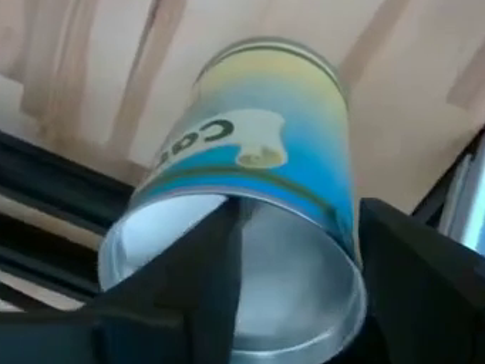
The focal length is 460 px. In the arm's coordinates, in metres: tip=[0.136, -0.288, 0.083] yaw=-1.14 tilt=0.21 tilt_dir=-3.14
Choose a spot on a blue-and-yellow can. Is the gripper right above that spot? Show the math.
Blue-and-yellow can: pixel (259, 164)
Spot straight below the gripper: (299, 214)
Offset right in the picture ~ -0.010 m
Offset up in the picture ~ 0.008 m
Picture right, in the arm's axes = (cos(yaw), sin(yaw)) = (cos(-1.14), sin(-1.14)) = (0.418, -0.909)
Picture up, in the arm's axes = (-sin(yaw), cos(yaw)) = (0.909, 0.418)
Move = offset right * picture right + offset up * picture up = -0.010 * (0.418, -0.909) + 0.008 * (0.909, 0.418) = (0.003, 0.012) m
Target = tip + move = (0.136, -0.288) + (0.003, 0.012) = (0.139, -0.276) m
Length of the move = sqrt(0.003**2 + 0.012**2) = 0.012 m
Lined up (within 0.02 m)? 0.012 < 0.02, so yes
